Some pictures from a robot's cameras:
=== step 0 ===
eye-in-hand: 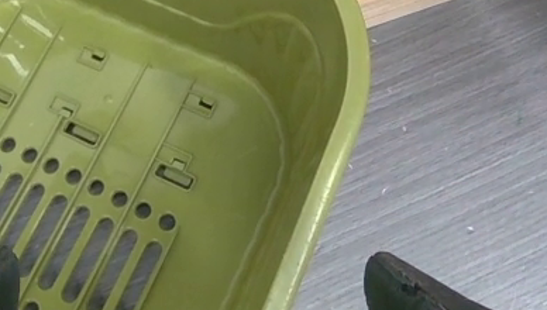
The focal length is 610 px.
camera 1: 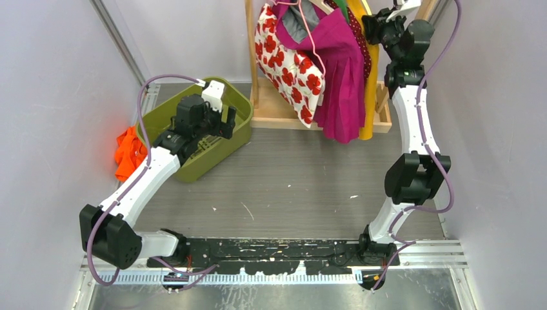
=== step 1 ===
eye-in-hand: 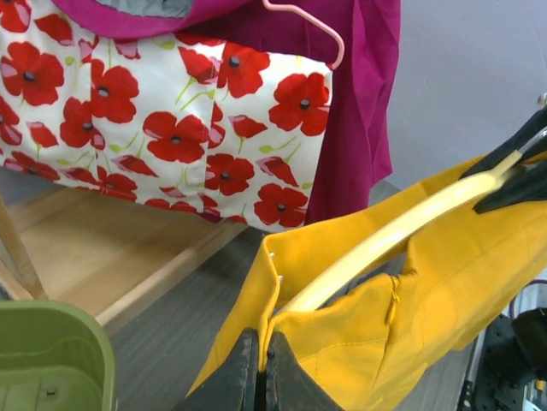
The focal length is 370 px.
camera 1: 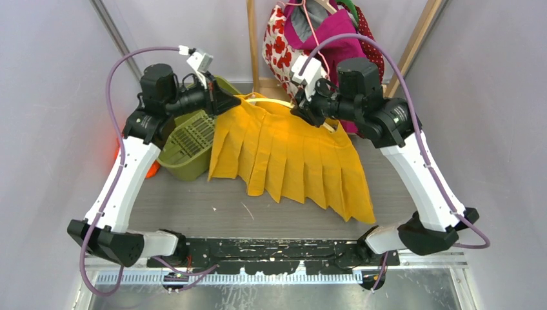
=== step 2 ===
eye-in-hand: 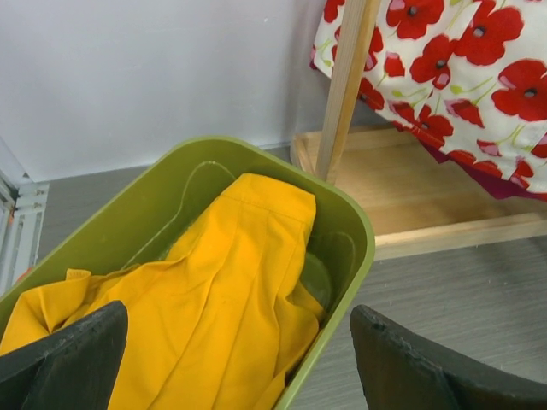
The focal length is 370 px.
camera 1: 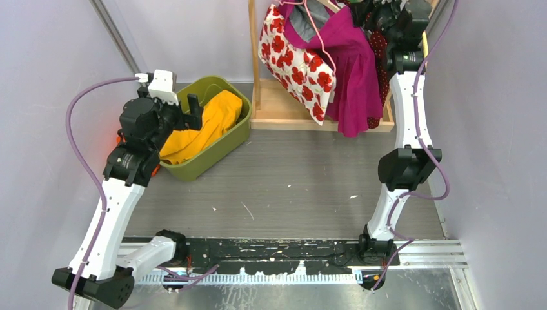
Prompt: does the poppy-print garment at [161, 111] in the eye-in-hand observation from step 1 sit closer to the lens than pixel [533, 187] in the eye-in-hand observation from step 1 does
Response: no

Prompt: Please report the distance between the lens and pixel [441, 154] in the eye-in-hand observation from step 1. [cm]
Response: Pixel [441, 154] in the eye-in-hand observation from step 1 sits about 81.1 centimeters away.

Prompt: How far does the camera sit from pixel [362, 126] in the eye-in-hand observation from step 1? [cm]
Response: Estimated at 35.2 centimeters.

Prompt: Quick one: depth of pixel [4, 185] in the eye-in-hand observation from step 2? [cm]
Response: Around 59.7 centimeters.

